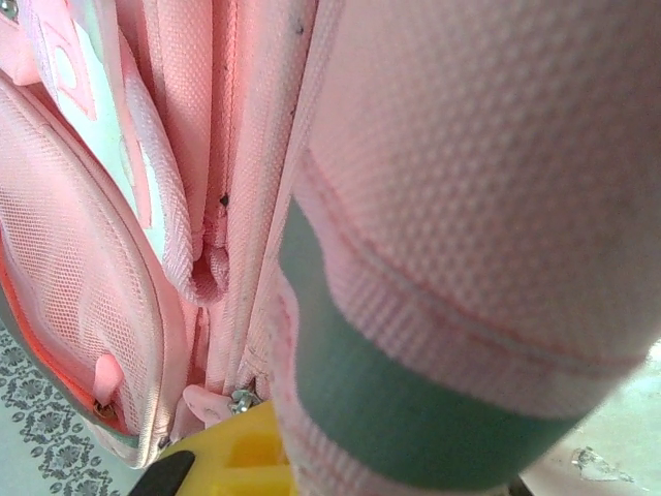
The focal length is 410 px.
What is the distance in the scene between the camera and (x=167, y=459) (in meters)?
0.061

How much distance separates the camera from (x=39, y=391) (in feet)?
2.084

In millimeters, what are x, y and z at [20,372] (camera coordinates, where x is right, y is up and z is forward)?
(-489, -189, 633)

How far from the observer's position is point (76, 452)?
62.3 cm

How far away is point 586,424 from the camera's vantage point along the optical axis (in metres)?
0.143

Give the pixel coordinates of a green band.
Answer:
[413, 403]

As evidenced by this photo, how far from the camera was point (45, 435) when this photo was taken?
61.3cm

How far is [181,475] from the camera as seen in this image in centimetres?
5.7

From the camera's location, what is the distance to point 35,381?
0.638 meters

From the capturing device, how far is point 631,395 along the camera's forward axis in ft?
0.427
